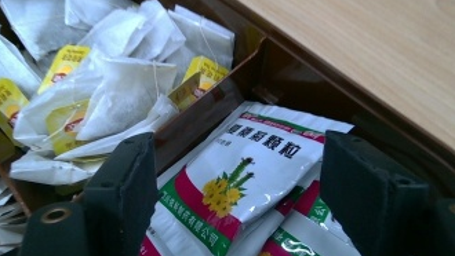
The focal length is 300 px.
If the picture were rotated 90 degrees to the right, would the white packet seen at (90,0) sit above or below the white printed sachet seen at (247,168)? Format: JSON
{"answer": "above"}
If a detector's box slid from the white packet seen at (90,0) onto the white printed sachet seen at (247,168) by mistake, did it slide right or left? Format: JSON
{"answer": "right"}
